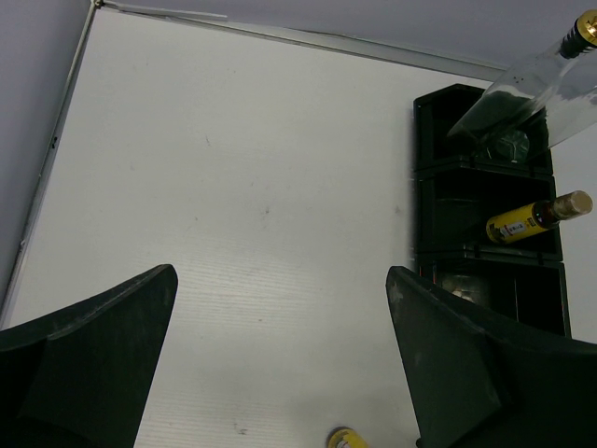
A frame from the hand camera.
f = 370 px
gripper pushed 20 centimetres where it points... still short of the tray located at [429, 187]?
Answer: Yes.
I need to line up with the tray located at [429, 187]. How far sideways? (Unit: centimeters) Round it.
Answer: right: 19
